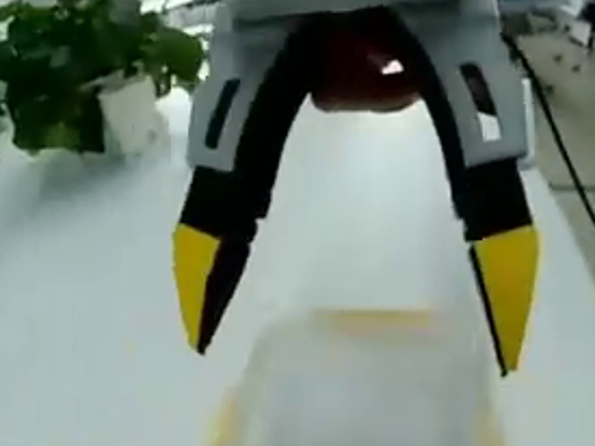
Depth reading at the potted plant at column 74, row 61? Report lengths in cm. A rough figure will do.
Approx. 49 cm

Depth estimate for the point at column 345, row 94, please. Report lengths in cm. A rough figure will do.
Approx. 18 cm

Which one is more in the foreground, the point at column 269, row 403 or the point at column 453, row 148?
The point at column 453, row 148

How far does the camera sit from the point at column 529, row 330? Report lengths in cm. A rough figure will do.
Approx. 28 cm

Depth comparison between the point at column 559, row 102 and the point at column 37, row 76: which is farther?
The point at column 559, row 102

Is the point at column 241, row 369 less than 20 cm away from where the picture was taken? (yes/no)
No

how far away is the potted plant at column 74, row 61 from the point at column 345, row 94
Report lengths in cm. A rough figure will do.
Approx. 45 cm

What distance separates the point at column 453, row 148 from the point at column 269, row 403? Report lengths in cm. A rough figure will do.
Approx. 19 cm

